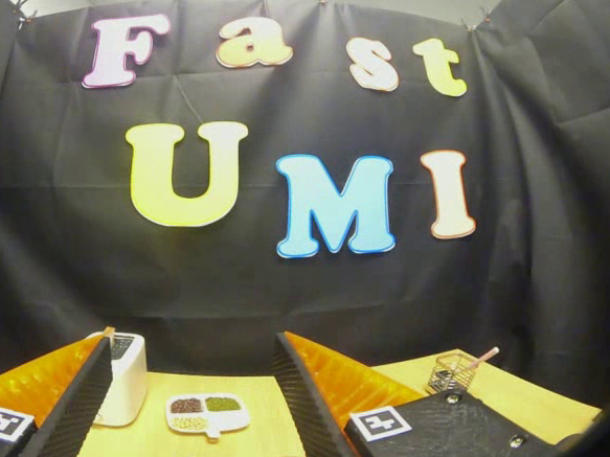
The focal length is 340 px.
Prompt: Report the depth value at the wooden table seen at <240, 453>. Use millimeters.
Response: 433

Prompt: Estimate the distance between the camera and the spot at <316, 128>. Use millimeters.
Response: 896

Prompt: What's the depth to the white divided dish seen at <206, 413>, in millimeters?
Response: 551

Prompt: Would you say the spot at <105, 111> lies more than 310 mm from where the camera is? (Y/N)
Response: Y

